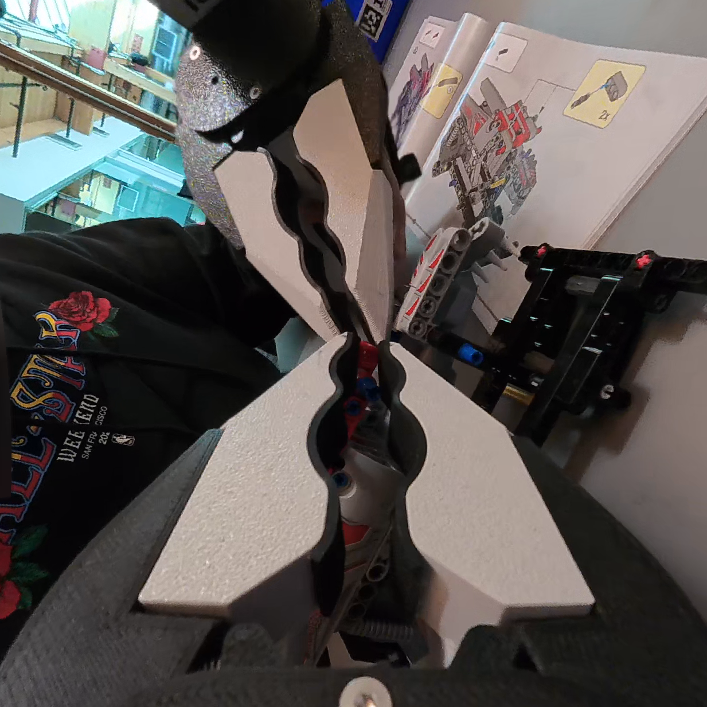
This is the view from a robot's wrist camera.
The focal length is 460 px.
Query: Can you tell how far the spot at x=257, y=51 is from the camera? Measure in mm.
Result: ~193 mm
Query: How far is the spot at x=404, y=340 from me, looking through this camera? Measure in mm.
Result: ~178 mm
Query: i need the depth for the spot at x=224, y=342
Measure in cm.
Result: ~45.1 cm
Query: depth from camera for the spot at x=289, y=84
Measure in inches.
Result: ~7.4 in
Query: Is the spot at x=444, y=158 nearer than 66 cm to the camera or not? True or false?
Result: true
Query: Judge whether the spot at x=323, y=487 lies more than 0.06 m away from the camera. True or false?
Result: true
